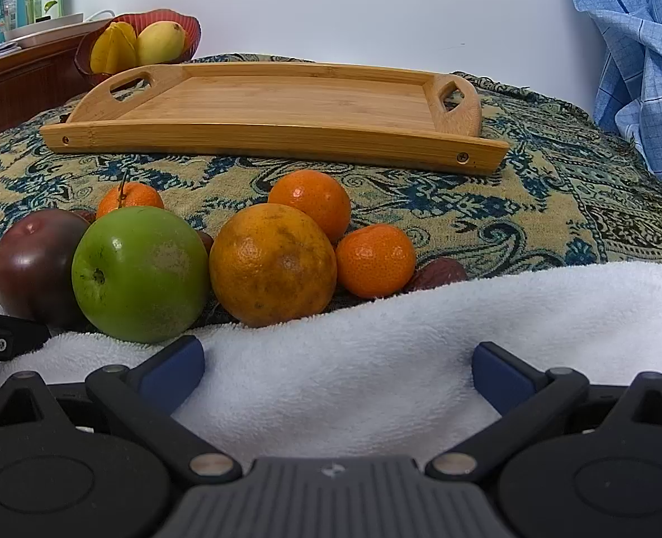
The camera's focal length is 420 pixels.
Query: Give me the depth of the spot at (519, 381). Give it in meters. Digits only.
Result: 0.099
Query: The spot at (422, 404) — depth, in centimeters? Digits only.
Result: 13.7
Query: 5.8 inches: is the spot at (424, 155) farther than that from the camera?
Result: Yes.
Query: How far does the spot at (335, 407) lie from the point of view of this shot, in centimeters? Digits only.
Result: 13.2
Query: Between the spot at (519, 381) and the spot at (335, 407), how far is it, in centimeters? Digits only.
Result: 6.0
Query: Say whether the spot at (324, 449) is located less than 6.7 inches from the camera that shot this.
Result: Yes.
